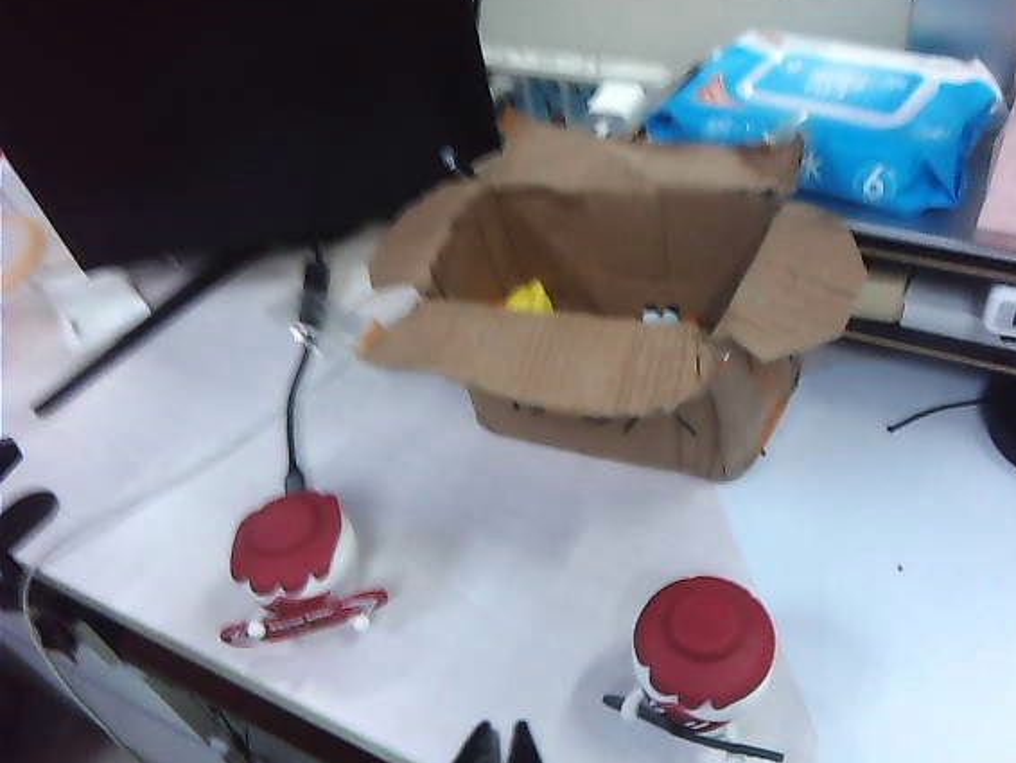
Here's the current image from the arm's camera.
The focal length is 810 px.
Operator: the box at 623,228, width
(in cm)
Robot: 20.2
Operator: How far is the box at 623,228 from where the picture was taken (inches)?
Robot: 20.5
